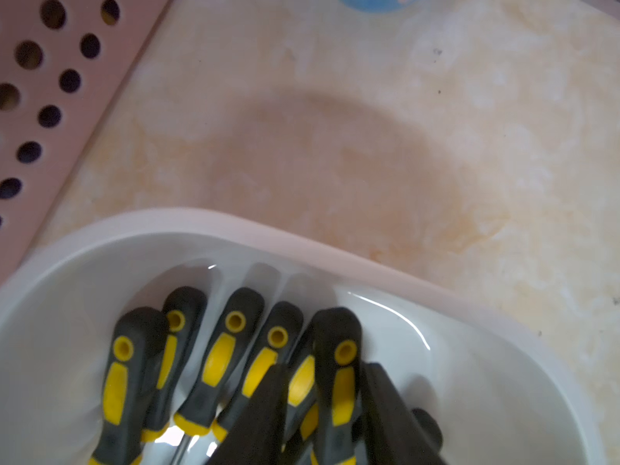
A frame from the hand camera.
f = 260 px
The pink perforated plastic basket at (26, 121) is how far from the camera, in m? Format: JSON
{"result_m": 0.097}
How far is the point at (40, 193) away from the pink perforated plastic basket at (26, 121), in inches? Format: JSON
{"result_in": 1.2}
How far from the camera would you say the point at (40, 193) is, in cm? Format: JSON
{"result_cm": 11.5}
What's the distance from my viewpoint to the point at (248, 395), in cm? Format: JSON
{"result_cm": 11.2}
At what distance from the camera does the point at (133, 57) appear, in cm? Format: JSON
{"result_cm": 12.3}
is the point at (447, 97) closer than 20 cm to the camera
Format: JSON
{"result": true}
